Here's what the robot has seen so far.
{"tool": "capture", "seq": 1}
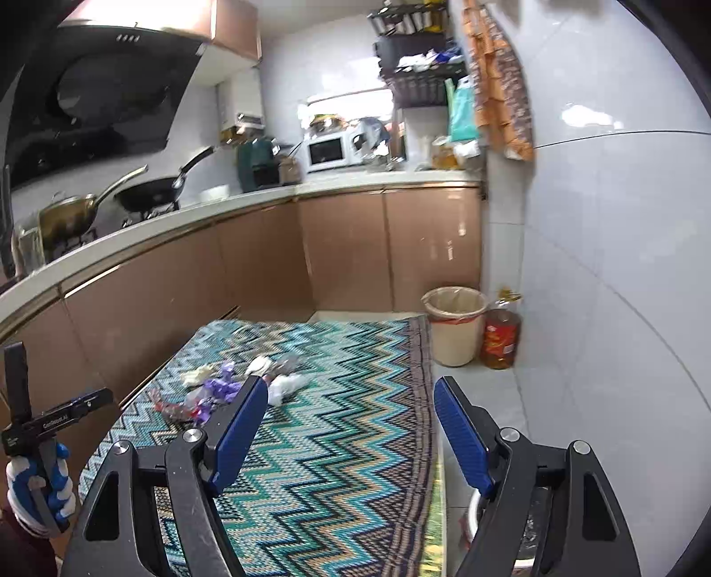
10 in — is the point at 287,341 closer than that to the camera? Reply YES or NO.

NO.

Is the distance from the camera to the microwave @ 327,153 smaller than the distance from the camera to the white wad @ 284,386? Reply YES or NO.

NO.

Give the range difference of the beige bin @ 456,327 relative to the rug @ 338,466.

Roughly 28.0 in.

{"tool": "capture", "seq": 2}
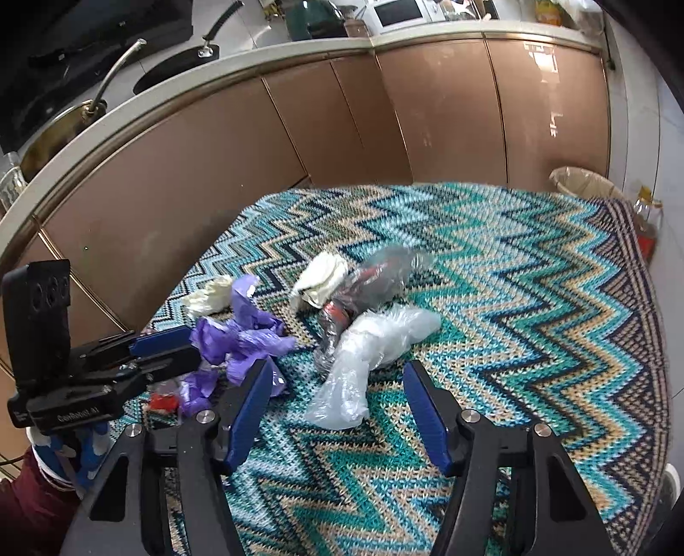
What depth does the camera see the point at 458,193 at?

Roughly 10.3 in.

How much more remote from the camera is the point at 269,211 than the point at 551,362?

Roughly 11.1 in.

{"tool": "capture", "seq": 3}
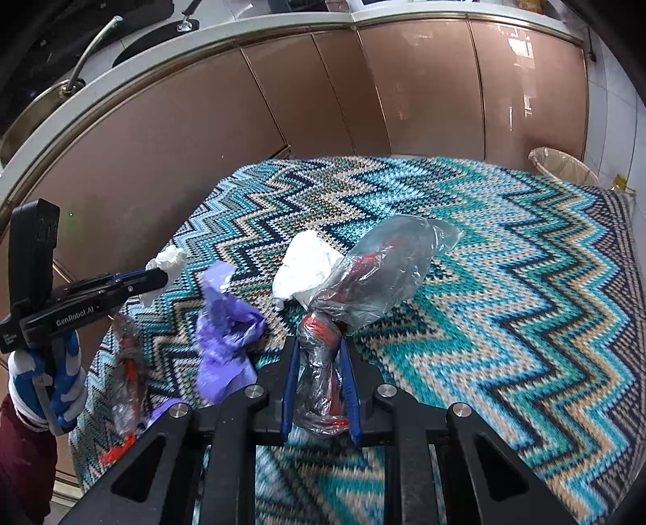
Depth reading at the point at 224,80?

Roughly 14.8 in.

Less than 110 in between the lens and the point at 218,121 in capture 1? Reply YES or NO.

YES.

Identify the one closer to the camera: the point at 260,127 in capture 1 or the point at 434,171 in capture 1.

The point at 434,171 in capture 1.

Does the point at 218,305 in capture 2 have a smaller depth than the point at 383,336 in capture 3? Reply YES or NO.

NO.

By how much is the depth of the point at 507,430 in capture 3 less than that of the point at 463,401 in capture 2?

2.0 in.

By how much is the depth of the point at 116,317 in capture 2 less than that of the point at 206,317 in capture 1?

17.2 in.

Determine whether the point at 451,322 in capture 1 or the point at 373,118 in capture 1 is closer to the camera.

The point at 451,322 in capture 1.

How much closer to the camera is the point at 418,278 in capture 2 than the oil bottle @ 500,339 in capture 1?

31.3 in.

